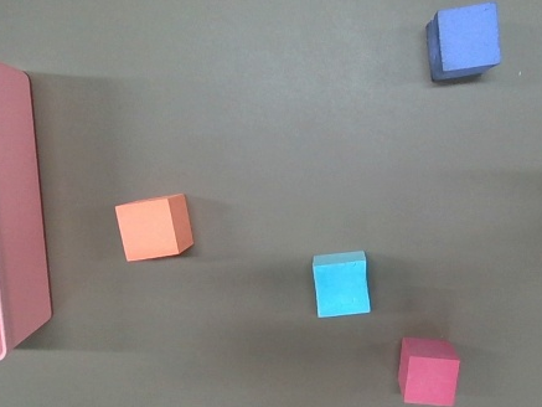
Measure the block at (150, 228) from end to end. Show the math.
Real size ≈ 7.7 cm
Endpoints: (121, 233), (189, 222)
Size in the image = sqrt((189 - 121)^2 + (233 - 222)^2) = 69 px
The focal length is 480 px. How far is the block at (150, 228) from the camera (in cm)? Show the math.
Distance = focal length * real size / size in the image = 480 * 7.7 / 69 = 53.6 cm
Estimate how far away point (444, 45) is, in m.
0.481
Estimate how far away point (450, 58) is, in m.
0.484
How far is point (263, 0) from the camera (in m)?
0.529
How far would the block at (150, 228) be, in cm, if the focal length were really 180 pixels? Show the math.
Distance = focal length * real size / size in the image = 180 * 7.7 / 69 = 20.1 cm
